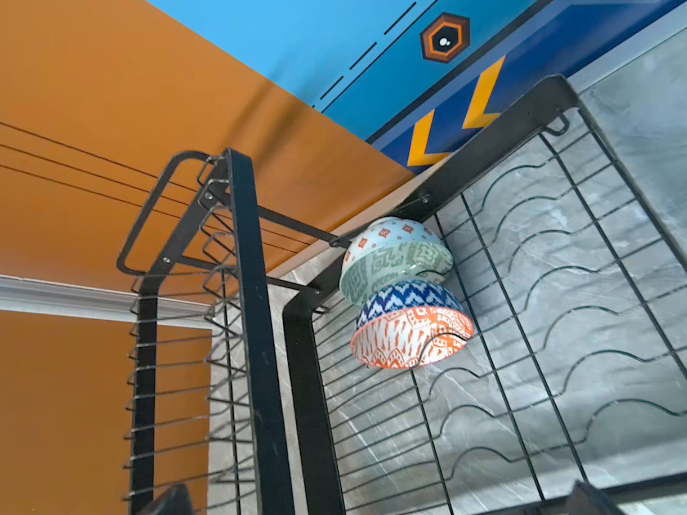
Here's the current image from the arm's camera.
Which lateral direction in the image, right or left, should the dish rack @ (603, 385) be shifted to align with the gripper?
left
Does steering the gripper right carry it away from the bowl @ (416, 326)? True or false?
false
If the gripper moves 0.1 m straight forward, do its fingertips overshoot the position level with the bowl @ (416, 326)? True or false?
false
